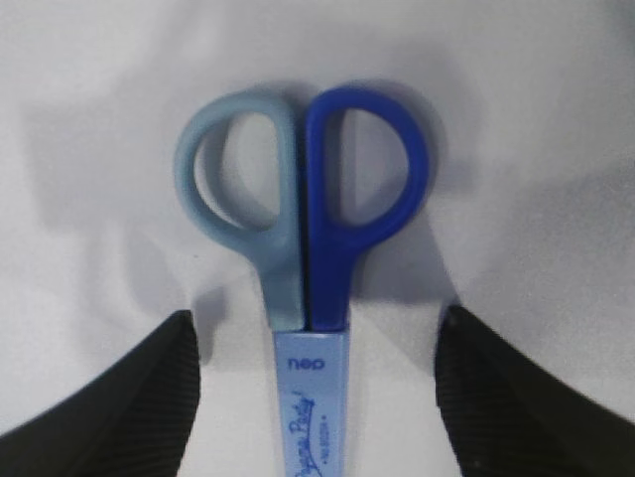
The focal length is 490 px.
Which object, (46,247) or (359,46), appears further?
(46,247)

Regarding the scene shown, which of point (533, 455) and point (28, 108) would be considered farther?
point (28, 108)

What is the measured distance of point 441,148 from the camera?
103 millimetres

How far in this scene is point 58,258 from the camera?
0.389 ft

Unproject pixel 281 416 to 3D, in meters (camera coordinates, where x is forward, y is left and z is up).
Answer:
(0.124, 0.010, -0.050)

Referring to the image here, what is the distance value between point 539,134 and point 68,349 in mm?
125

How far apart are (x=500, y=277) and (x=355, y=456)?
6.5cm

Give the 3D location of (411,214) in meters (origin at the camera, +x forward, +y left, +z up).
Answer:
(0.105, -0.020, 0.001)

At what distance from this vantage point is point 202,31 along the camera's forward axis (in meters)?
0.097

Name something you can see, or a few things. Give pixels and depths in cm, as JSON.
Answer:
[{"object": "light blue blade sheath", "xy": [312, 388], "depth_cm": 11.9}]

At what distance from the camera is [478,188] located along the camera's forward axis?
106 millimetres

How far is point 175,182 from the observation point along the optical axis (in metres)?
0.103

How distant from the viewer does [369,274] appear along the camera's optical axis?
11.5cm

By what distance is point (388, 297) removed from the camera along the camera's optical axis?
11.7 centimetres

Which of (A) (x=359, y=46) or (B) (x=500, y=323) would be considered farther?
(B) (x=500, y=323)

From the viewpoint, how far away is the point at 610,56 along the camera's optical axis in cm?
9.5

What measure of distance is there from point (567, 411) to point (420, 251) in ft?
0.151

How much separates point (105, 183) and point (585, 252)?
10.9 cm
